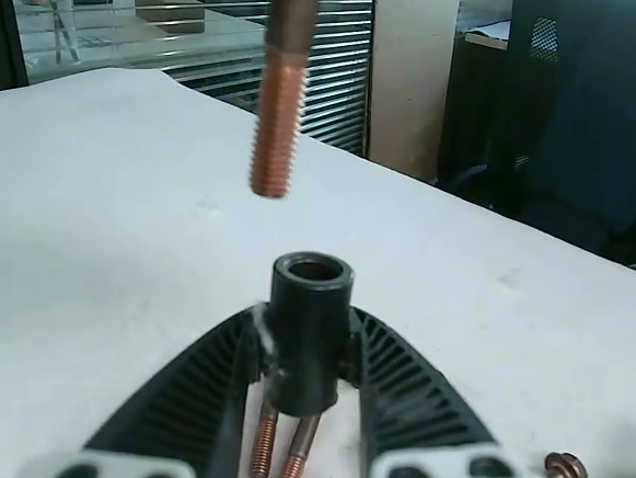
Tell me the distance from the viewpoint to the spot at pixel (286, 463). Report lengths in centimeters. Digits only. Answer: 22.2
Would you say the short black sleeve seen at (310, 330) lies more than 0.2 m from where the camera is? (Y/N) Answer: N.
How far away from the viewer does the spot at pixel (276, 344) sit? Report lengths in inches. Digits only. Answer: 4.7
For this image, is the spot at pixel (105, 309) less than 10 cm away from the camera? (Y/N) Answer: N.
